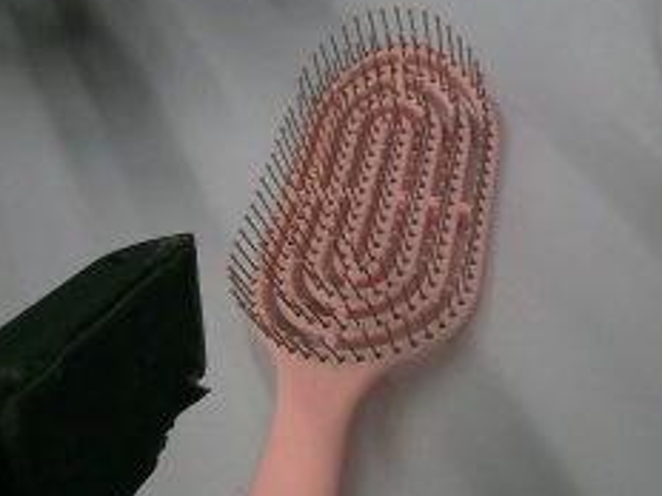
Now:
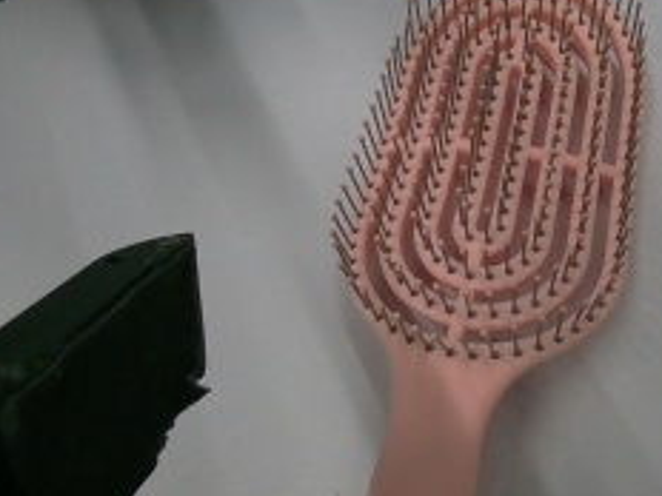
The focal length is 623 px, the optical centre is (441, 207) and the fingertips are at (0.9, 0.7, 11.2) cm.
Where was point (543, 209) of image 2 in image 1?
[408, 242]
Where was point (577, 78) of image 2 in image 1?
[440, 134]
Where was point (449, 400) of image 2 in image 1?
[321, 396]
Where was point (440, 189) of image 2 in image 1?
[326, 231]
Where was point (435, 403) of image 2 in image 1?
[309, 399]
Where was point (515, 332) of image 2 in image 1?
[379, 339]
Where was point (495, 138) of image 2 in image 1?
[372, 186]
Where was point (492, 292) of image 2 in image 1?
[362, 309]
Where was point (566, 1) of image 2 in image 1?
[431, 74]
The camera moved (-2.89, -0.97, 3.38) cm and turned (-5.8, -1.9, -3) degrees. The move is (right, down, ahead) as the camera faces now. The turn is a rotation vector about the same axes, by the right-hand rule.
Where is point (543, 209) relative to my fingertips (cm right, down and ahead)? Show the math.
Same point in image 1: (408, 242)
Lens distortion: small
With the camera's turn undone = (408, 242) rotated by (5.8, 1.9, 3) degrees = (429, 178)
Parallax in x = 429 - 543 = -114 px
Pixels from centre = 429 - 441 = -12 px
Depth = (focal length * move right - pixels from centre * move ahead) / parallax = (623 * (-2.89) - (-12) * 3.38) / (-114) = (-1800.47 - (-40.56)) / (-114) = -1759.91 / (-114) = 15.4 cm
Right of the camera = (x - centre x) * depth / focal length = (543 - 441) * 15.4 / 623 = 2.5 cm
Down from the camera = (y - centre y) * depth / focal length = (209 - 207) * 15.4 / 623 = 0.0 cm
From the fingertips = (right, down, depth) - fingertips = (2.5, 0.0, 15.4) - (0.9, 0.7, 11.2) = (1.6, -0.7, 4.2) cm
Between the fingers? no
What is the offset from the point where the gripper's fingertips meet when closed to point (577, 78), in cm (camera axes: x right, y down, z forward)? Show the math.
Same point in image 1: (440, 134)
Lens distortion: small
With the camera's turn undone = (440, 134) rotated by (5.8, 1.9, 3) degrees = (466, 70)
Parallax in x = 466 - 577 = -111 px
Pixels from centre = 466 - 441 = 25 px
Depth = (focal length * move right - pixels from centre * move ahead) / parallax = (623 * (-2.89) - 25 * 3.38) / (-111) = (-1800.47 - 84.5) / (-111) = -1884.97 / (-111) = 17.0 cm
Right of the camera = (x - centre x) * depth / focal length = (577 - 441) * 17.0 / 623 = 3.7 cm
Down from the camera = (y - centre y) * depth / focal length = (78 - 207) * 17.0 / 623 = -3.5 cm
From the fingertips = (right, down, depth) - fingertips = (3.7, -3.5, 17.0) - (0.9, 0.7, 11.2) = (2.8, -4.2, 5.8) cm
Between the fingers? no
